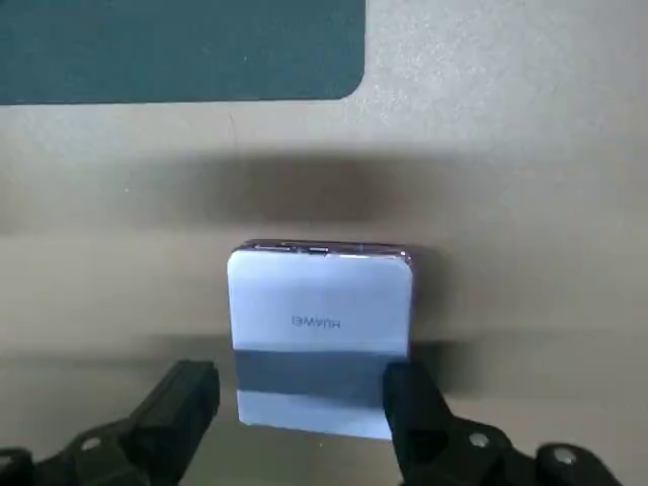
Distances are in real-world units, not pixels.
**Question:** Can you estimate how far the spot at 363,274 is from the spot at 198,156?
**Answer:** 3.2 inches or so.

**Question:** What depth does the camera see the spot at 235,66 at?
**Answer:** 5.8 inches.

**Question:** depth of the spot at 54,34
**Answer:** The depth is 5.9 inches.

